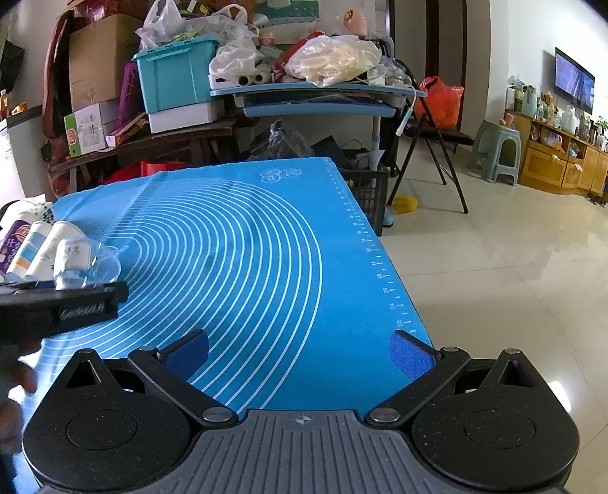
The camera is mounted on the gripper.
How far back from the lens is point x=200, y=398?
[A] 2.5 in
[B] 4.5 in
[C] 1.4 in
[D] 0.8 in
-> A
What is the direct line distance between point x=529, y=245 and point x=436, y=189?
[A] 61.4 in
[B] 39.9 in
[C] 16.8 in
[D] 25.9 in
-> D
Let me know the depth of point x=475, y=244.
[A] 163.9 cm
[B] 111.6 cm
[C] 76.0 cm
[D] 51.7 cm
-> B
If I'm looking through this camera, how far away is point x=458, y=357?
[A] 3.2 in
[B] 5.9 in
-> A
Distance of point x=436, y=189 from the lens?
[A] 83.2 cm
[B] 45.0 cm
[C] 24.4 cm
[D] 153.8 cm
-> D
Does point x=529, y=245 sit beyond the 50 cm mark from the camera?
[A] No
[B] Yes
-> B
